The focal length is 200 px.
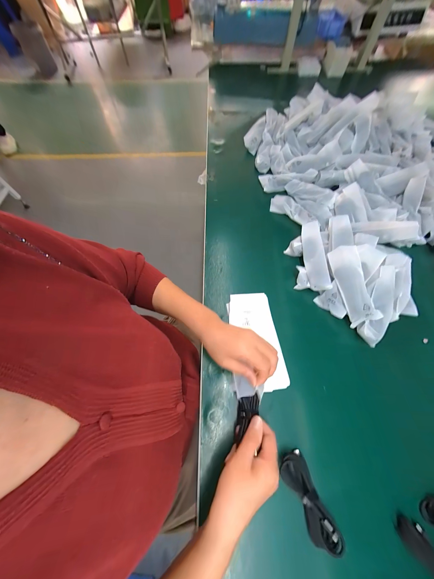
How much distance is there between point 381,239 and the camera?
0.44 m

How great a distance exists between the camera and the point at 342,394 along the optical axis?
0.42 m

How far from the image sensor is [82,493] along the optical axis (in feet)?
0.51

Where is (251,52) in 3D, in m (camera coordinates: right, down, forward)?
(0.182, -1.243, 1.061)

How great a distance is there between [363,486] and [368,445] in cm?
6.2

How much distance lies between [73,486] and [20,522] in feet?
0.10

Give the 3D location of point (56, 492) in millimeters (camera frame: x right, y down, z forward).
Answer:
(-114, 143, 143)

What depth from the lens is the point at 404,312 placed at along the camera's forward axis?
15.64 inches

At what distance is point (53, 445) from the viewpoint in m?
0.15

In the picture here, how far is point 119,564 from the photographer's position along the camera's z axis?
0.17m

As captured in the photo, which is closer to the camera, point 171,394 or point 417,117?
point 171,394

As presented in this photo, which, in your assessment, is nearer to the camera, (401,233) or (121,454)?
(121,454)

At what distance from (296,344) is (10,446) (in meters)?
0.46

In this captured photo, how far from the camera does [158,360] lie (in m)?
0.24

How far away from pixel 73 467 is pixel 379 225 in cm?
60.2

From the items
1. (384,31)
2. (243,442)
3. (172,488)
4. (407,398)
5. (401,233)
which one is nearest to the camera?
(172,488)

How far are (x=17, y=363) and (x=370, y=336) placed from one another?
48.6cm

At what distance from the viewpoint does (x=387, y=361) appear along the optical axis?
398 mm

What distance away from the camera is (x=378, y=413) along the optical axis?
38.2 centimetres

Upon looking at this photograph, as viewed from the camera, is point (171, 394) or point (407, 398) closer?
point (171, 394)

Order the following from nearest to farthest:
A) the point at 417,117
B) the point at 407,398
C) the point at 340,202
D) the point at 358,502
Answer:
1. the point at 358,502
2. the point at 407,398
3. the point at 340,202
4. the point at 417,117

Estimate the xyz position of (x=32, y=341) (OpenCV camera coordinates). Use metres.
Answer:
(-0.143, 0.040, 0.156)

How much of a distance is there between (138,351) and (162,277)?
180 mm
